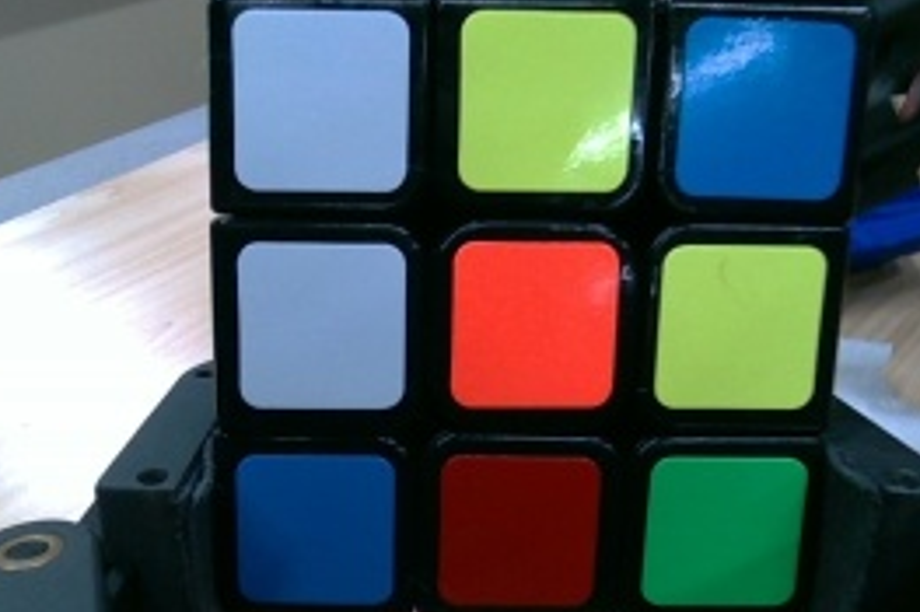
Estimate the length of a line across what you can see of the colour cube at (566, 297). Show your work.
Physical size ≈ 6.2 cm
Endpoints: (215, 297), (837, 297)
Size in the image = 837 − 215 = 622 px
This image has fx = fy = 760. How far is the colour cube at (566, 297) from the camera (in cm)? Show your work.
Distance from the camera = focal length × physical size / size in the image = 760 × 6.2 / 622 = 7.6 cm
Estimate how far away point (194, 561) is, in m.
0.073
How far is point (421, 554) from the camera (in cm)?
7.9
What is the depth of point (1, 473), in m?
0.261
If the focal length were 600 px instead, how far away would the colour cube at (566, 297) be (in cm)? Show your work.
Distance from the camera = focal length × physical size / size in the image = 600 × 6.2 / 622 = 6.0 cm
